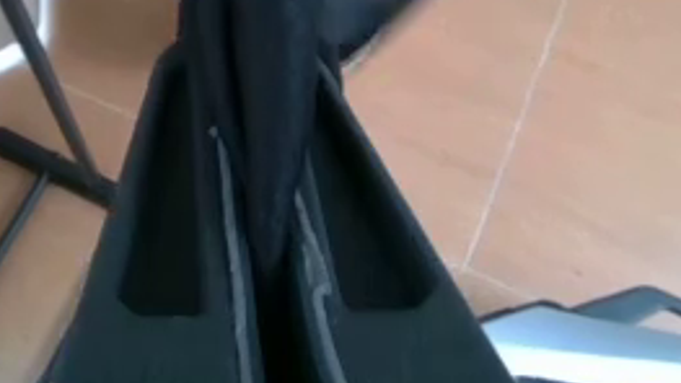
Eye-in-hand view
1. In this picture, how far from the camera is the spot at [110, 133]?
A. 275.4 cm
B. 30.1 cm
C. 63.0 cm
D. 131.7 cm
D.
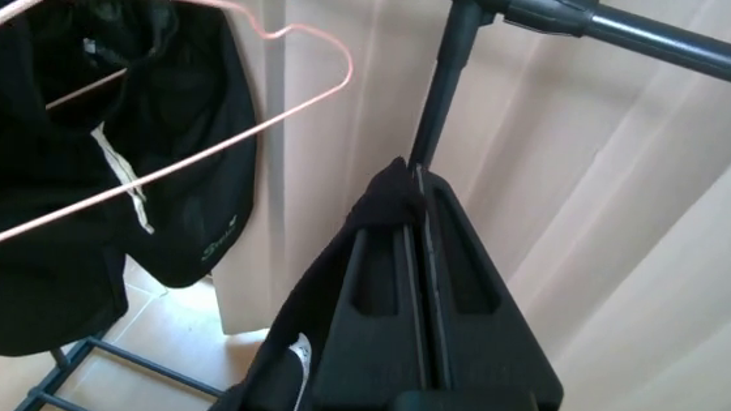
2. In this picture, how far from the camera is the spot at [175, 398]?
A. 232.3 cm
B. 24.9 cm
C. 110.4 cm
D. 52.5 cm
C.
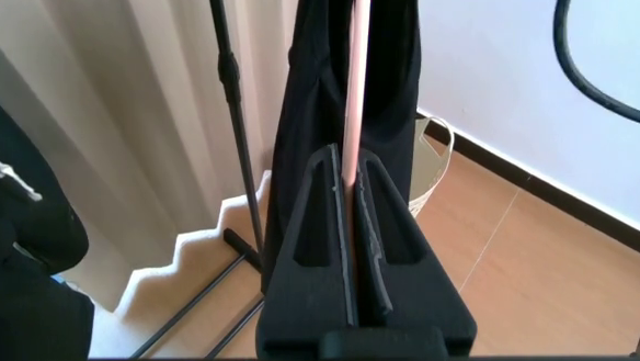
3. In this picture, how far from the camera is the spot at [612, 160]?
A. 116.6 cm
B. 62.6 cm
A.
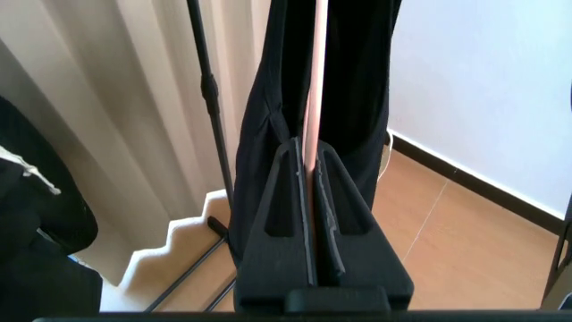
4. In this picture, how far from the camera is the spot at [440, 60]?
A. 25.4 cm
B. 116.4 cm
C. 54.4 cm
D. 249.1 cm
B.
